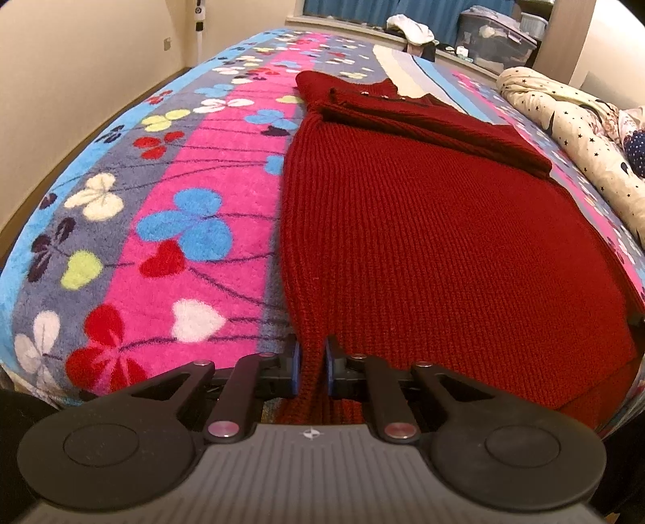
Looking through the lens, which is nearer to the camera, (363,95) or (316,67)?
(363,95)

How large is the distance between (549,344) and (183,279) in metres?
0.28

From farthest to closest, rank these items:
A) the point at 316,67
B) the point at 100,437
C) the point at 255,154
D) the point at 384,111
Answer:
1. the point at 316,67
2. the point at 384,111
3. the point at 255,154
4. the point at 100,437

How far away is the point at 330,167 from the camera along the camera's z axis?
0.27 meters

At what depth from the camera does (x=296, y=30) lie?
3.854 ft

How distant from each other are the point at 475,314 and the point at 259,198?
0.626 feet

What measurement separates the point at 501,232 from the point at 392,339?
0.18m

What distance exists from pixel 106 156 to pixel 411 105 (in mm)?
425

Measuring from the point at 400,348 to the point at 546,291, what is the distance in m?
0.17

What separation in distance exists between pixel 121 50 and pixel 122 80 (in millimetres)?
186

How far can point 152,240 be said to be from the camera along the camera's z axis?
0.20 metres

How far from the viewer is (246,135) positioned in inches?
12.29

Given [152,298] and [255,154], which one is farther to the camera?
[255,154]

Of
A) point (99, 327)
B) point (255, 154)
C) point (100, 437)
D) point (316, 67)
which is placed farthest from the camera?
point (316, 67)

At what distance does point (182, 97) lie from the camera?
38.1 cm

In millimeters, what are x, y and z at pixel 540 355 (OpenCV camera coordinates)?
(171, 65, 172)

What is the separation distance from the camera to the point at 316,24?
160.8 cm

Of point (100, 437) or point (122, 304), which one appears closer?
point (100, 437)

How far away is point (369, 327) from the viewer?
17.1 cm

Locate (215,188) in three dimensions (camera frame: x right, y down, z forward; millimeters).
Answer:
(-84, -69, 241)

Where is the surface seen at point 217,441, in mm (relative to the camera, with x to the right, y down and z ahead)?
(-21, 37, 55)

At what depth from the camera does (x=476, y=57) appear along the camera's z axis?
1.68 m

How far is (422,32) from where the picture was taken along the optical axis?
1.54m
